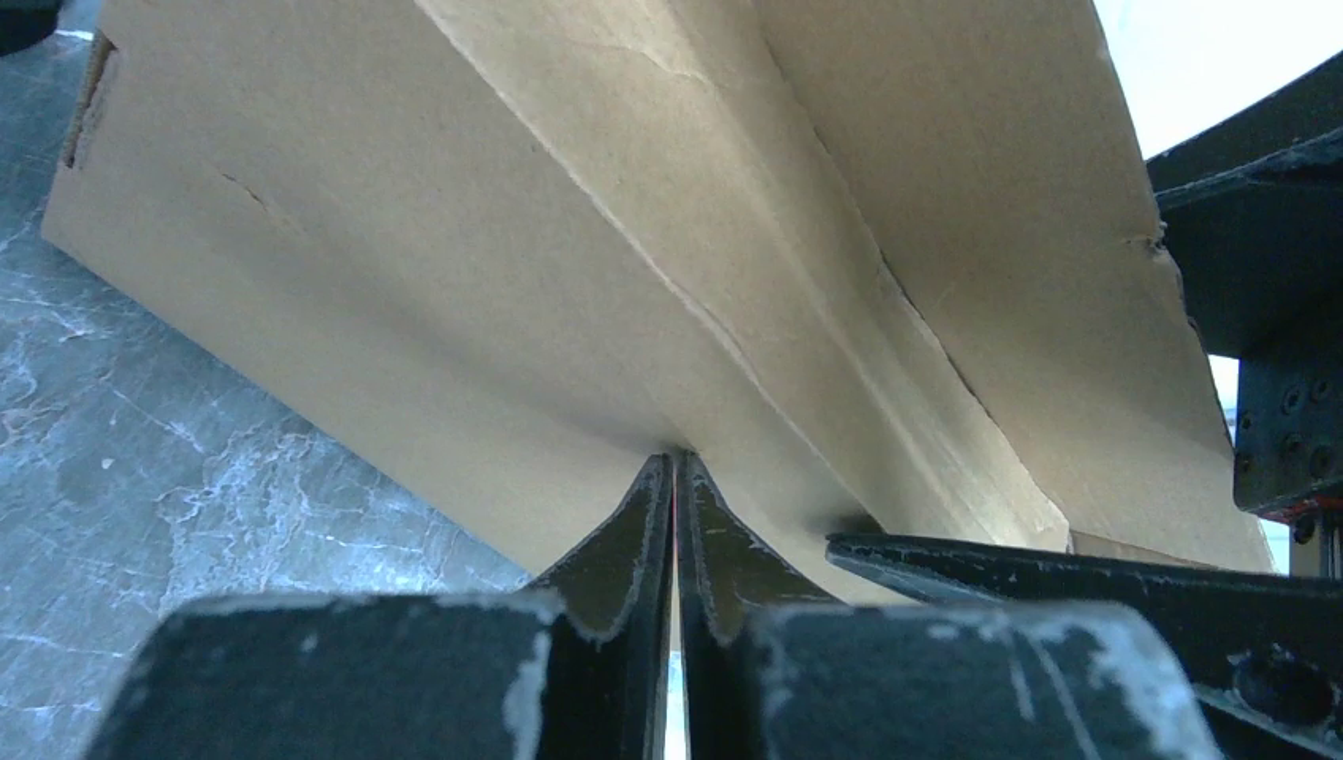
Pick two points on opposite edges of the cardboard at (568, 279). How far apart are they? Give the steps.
Physical span ≈ 28.0 cm
Edge pixels: (46, 232), (1191, 336)
Apparent span = √((1191 − 46)² + (336 − 232)²) = 1150 px
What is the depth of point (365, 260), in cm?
12.8
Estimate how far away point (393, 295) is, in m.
0.13
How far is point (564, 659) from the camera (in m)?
0.04
